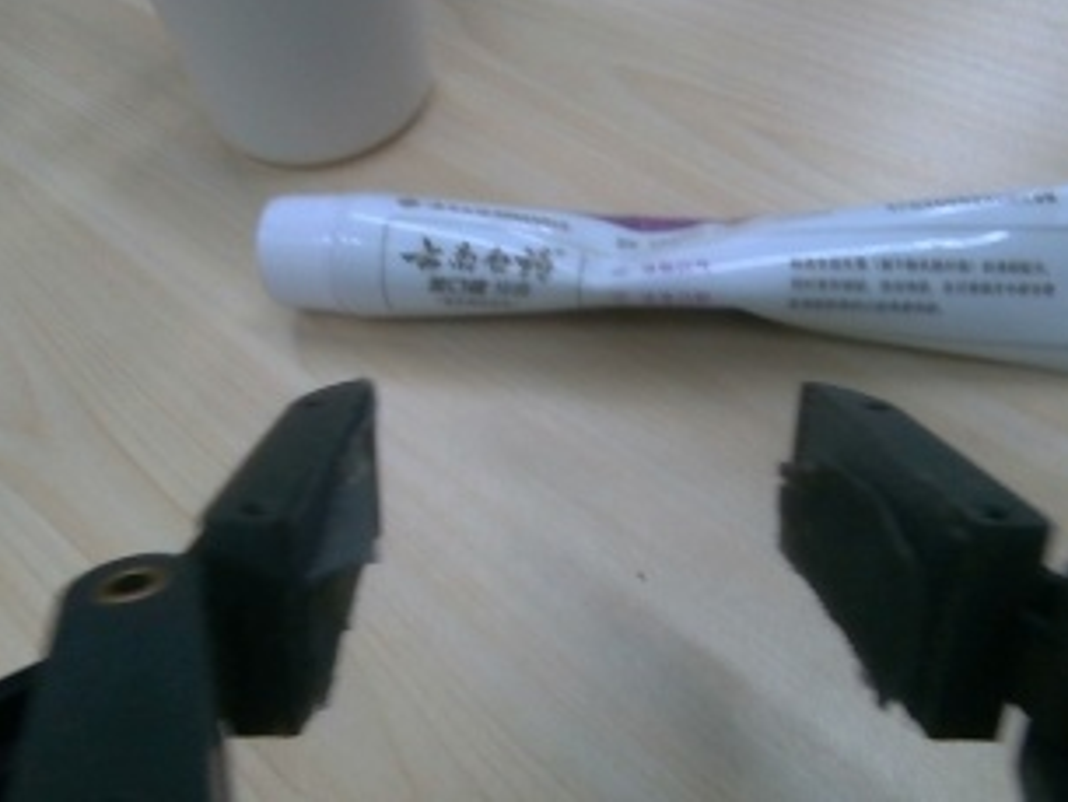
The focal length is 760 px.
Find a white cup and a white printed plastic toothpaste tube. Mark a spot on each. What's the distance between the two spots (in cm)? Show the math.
White cup: pixel (295, 33), depth ≈ 19.3 cm
White printed plastic toothpaste tube: pixel (1024, 278), depth ≈ 15.4 cm
Offset in the image plane ≈ 17.3 cm
Depth offset = 19.3 - 15.4 = 3.9 cm
Total distance = √(offset in the image plane² + depth offset²) = √(17.3² + 3.9²) = 17.7 cm
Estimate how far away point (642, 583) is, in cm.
14.9
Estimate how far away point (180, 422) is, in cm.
18.0
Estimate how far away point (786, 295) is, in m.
0.157
